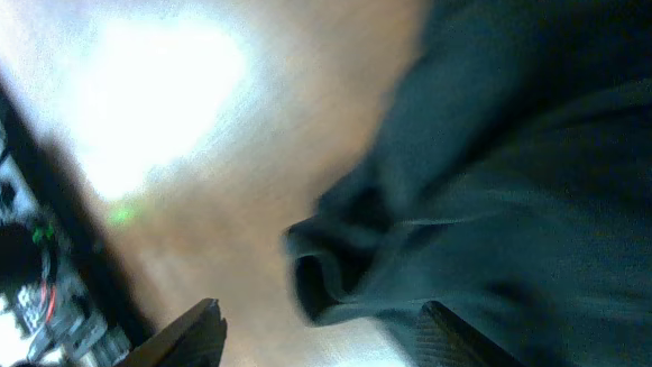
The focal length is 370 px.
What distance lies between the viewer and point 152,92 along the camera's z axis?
0.878 feet

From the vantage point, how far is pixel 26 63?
1.088 feet

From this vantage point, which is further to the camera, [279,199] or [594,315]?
[279,199]

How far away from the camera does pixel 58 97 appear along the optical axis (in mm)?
318

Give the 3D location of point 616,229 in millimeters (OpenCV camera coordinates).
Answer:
(114, 18, 143)

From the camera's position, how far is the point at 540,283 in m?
0.165

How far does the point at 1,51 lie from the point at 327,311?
1.317 feet

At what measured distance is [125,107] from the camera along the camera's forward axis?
28.3cm

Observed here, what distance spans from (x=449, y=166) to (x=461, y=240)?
0.036 metres

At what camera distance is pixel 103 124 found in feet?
0.975

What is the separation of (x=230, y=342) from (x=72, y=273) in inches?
6.16

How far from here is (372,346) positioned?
0.220 meters

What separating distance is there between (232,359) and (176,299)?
0.217 ft

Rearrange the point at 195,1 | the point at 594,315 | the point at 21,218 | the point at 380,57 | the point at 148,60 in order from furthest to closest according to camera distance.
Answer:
1. the point at 21,218
2. the point at 148,60
3. the point at 195,1
4. the point at 380,57
5. the point at 594,315

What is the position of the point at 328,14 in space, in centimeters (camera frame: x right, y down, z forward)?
(0.1, -9.4, 20.1)

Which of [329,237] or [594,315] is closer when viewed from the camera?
[594,315]

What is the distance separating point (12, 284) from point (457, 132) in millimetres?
357

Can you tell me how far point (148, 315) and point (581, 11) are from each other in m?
0.353

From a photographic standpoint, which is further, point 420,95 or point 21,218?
point 21,218

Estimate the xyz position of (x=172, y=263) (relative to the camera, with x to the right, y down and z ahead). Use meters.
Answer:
(-0.122, 0.063, 0.285)

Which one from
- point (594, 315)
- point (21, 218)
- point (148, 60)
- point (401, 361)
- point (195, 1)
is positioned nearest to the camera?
point (594, 315)

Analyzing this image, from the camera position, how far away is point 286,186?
0.752 ft

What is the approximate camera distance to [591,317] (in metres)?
0.157
